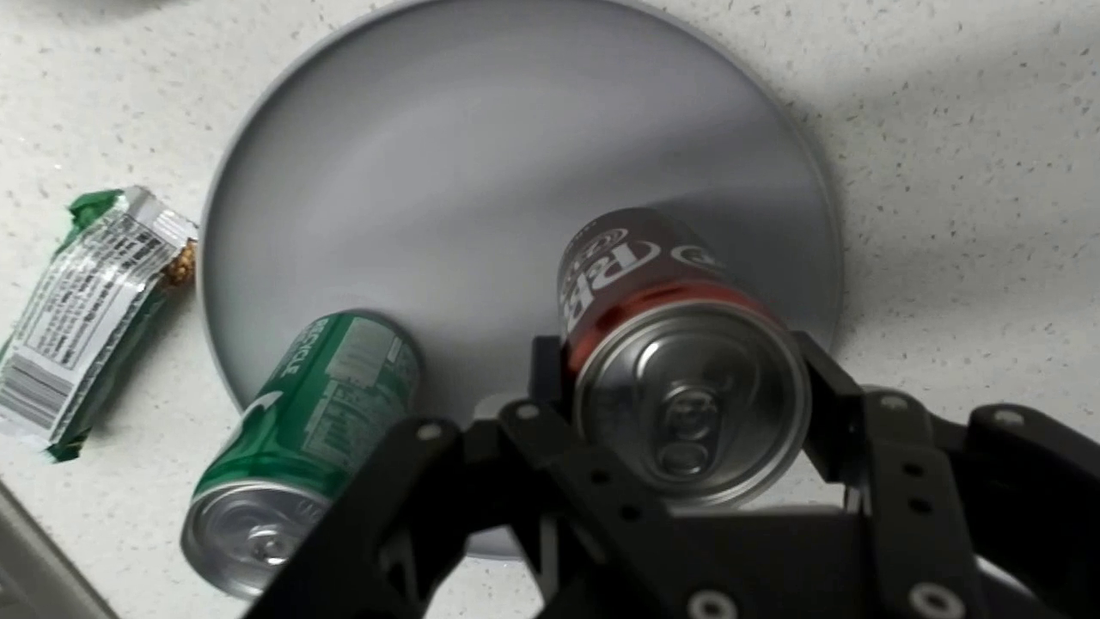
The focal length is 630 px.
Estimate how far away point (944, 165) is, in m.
0.257
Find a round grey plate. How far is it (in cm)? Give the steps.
Pixel: (481, 130)
Edges: (205, 208), (834, 208)
Span in the image = 834 - 205 = 629 px
Real span ~ 24.5 cm
Distance from the camera = focal length * real span / span in the image = 630 * 24.5 / 629 = 24.5 cm
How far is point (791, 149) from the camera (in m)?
0.244
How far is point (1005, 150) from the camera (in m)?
0.255
